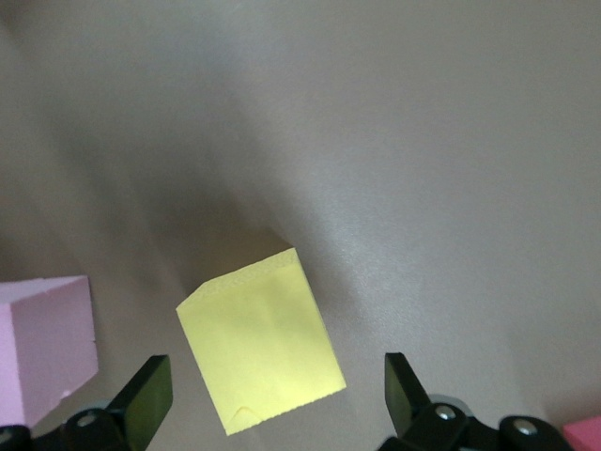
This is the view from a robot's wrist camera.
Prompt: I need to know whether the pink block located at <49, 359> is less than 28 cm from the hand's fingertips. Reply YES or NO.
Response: YES

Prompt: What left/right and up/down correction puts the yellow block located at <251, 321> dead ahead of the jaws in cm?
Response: 1.2 cm to the left and 1.9 cm up.

